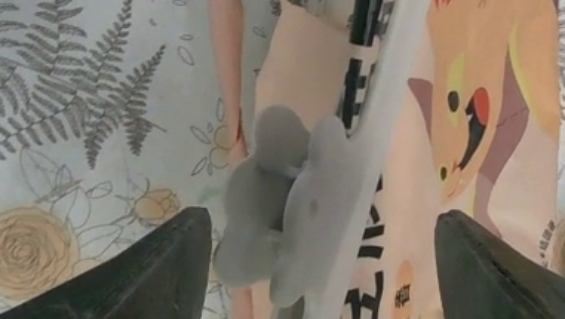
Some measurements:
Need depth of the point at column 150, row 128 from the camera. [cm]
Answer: Its depth is about 28.6 cm.
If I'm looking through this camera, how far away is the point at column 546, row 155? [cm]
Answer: Its depth is about 25.0 cm.
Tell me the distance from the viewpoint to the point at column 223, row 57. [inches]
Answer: It's about 11.4 in away.
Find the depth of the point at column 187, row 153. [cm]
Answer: Depth: 29.1 cm.
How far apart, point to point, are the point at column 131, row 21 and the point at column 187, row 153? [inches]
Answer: 2.5 in
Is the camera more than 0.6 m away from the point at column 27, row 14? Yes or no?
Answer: no
